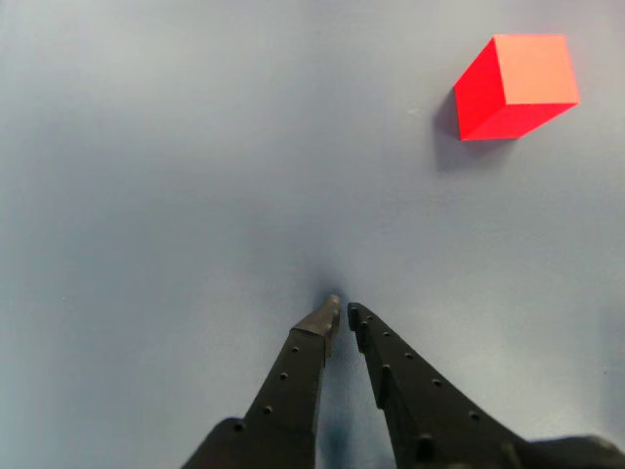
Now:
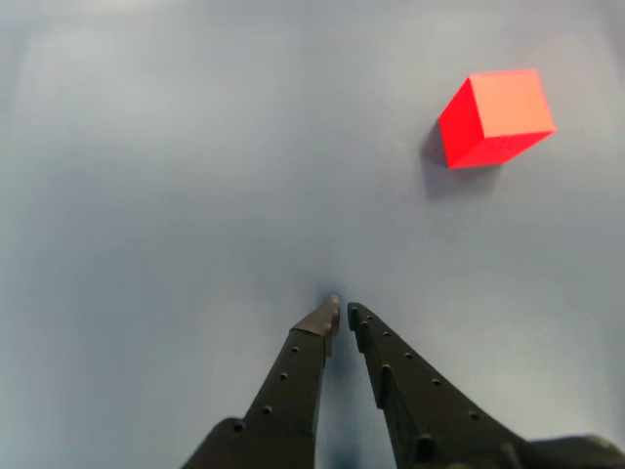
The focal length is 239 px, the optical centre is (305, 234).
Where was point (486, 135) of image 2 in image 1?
moved
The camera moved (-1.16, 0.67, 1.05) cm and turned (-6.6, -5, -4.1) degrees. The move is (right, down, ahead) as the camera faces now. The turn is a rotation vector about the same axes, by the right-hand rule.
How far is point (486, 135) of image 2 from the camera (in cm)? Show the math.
In image 1: it moved, so can't triangulate
Estimated depth: about 10.3 cm
